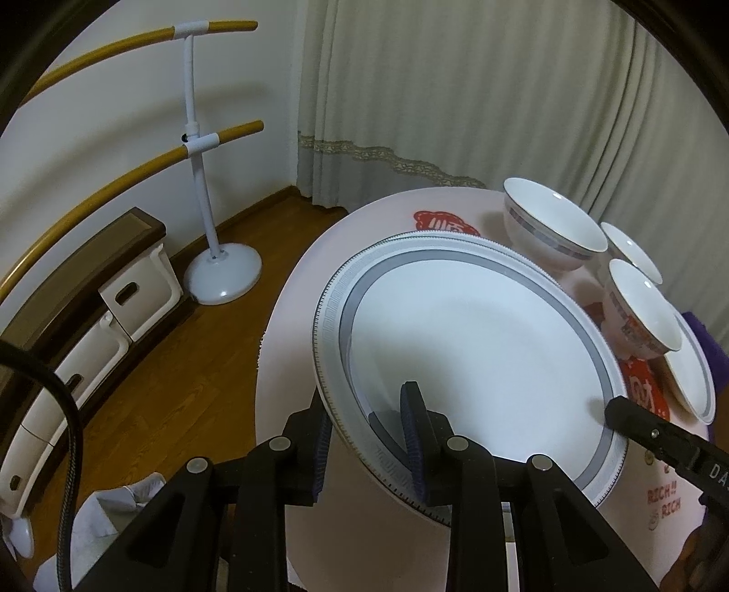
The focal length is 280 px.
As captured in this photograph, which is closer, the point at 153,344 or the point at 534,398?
the point at 534,398

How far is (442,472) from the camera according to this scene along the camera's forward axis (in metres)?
0.074

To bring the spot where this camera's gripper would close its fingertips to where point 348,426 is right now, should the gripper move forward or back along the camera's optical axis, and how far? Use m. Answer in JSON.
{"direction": "back", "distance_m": 0.031}

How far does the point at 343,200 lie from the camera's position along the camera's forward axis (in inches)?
62.46

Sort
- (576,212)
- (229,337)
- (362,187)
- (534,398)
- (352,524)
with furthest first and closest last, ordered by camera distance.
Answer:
1. (362,187)
2. (229,337)
3. (576,212)
4. (534,398)
5. (352,524)

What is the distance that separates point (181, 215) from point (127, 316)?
580mm

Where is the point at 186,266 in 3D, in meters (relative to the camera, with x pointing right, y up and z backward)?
(-0.878, 0.235, -1.217)

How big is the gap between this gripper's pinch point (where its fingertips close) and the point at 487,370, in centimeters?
9.3

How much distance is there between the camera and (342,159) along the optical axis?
54.56 inches

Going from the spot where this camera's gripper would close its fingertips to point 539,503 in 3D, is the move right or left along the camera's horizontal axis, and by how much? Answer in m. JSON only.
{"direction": "right", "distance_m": 0.046}

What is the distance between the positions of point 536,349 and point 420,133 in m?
1.255

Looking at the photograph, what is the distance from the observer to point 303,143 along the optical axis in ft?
4.653

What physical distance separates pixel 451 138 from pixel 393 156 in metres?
0.315

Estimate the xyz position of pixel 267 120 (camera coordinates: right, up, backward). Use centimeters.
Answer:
(-53.0, 104.8, -125.3)

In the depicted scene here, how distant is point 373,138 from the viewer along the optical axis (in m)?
1.237

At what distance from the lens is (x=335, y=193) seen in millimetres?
1573

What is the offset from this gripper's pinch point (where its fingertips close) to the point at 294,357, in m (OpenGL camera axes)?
(-0.048, 0.005, -0.061)

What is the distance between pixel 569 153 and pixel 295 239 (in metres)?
1.367

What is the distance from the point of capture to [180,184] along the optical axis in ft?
3.395

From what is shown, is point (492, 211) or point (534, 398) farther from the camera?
point (492, 211)

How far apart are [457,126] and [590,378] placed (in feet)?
3.982

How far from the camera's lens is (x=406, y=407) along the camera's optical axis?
0.106m

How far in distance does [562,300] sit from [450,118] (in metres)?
1.160

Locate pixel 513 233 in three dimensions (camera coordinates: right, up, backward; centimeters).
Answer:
(15.4, 8.4, -26.6)

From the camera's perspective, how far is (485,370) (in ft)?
0.580

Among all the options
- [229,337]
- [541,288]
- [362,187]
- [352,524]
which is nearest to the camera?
[352,524]

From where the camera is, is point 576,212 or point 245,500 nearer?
point 245,500
